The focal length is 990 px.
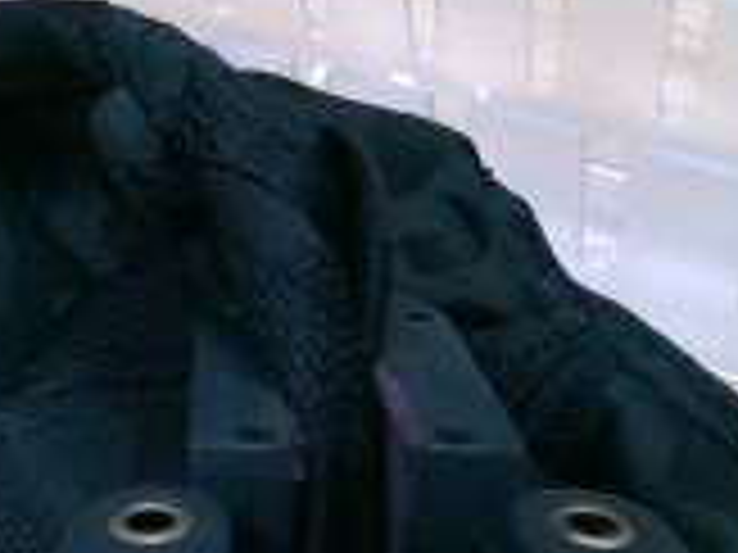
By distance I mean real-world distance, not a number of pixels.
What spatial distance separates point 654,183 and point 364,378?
0.512 feet

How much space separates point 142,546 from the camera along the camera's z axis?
0.221 ft

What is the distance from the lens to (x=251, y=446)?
79 millimetres

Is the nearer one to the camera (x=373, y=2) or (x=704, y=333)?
(x=704, y=333)

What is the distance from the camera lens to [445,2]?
302 mm

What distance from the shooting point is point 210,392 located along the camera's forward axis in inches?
3.42

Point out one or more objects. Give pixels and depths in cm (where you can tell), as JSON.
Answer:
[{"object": "clear plastic rack", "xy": [545, 88]}, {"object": "black fabric", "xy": [183, 224], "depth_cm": 10.8}]

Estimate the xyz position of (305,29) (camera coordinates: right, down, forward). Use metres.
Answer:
(-0.022, -0.082, 0.333)

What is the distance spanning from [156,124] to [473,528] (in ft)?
0.192

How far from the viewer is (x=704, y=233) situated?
23.4 centimetres

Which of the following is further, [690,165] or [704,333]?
[704,333]

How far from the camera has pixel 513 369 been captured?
11.7cm

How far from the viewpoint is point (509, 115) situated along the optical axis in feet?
0.787

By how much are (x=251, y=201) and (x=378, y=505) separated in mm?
34

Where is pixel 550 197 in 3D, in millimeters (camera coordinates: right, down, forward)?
(43, -19, 248)

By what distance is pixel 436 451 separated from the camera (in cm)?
7.9

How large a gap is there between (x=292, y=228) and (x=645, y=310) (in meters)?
0.176

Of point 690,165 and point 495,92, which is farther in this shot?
point 495,92
